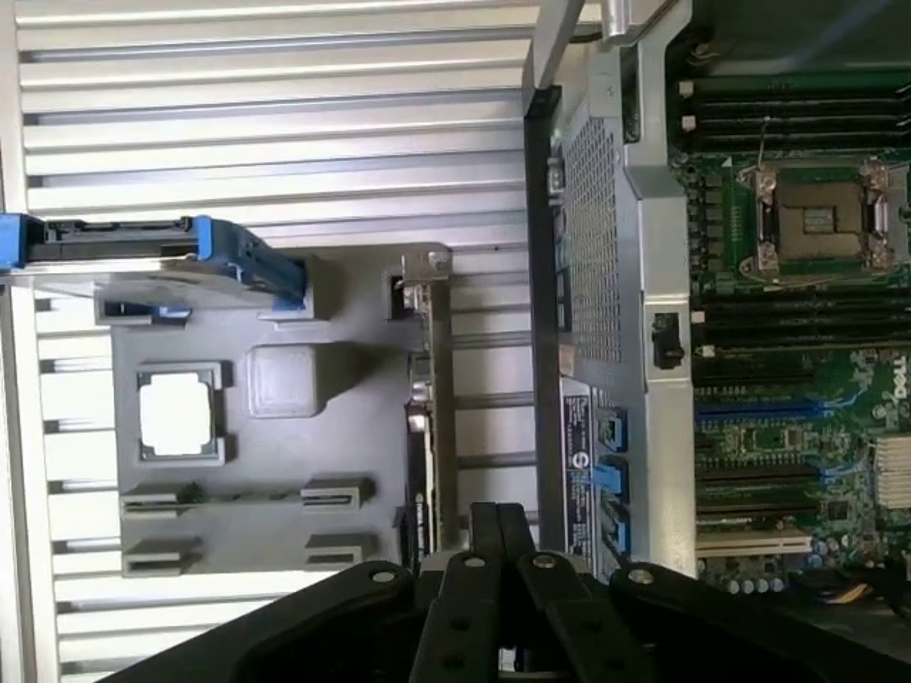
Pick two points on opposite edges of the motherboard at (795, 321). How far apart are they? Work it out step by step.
Physical span ≈ 30.6 cm
Opposite edges: (789, 76), (803, 571)
Span in pixels = √((803 - 789)² + (571 - 76)²) = 495 px
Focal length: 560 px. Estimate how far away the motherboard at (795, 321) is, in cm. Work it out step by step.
Depth = focal length · physical span / span in pixels = 560 · 30.6 / 495 = 34.6 cm
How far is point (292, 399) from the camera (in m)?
0.218
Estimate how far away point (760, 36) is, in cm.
30.4
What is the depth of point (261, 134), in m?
0.364
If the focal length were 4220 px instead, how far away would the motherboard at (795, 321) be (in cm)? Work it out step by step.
Depth = focal length · physical span / span in pixels = 4220 · 30.6 / 495 = 260.9 cm
